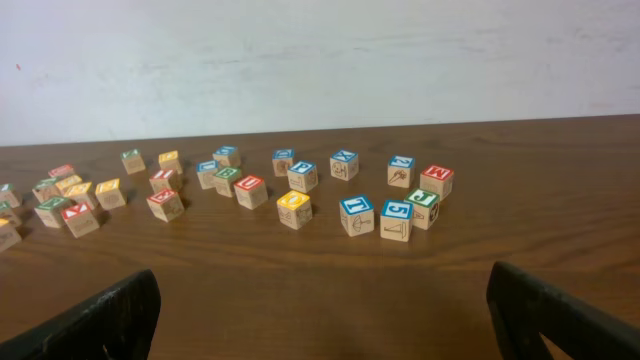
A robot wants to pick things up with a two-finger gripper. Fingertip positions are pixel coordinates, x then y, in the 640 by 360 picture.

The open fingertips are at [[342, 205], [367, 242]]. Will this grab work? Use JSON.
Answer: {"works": true}

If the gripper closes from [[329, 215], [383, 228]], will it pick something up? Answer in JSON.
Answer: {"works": false, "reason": "blocked"}

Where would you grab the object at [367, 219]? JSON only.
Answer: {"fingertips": [[334, 223], [378, 218]]}

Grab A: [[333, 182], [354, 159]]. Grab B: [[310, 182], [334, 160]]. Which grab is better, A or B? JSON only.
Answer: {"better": "A", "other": "slips"}

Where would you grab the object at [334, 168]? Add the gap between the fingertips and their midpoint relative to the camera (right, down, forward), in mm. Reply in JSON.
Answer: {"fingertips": [[325, 167], [360, 177]], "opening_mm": 60, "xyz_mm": [37, -9, 462]}

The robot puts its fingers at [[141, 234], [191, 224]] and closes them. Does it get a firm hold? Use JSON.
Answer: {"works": false, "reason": "misses"}

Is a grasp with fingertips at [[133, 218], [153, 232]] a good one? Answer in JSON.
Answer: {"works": false, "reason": "misses"}

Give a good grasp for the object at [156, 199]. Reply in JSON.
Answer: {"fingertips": [[145, 219], [189, 201]]}

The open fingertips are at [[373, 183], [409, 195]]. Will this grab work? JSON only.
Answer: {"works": false, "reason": "misses"}

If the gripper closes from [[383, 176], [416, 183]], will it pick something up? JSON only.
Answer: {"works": true}

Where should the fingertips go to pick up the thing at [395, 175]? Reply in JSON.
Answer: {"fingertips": [[383, 174], [419, 178]]}

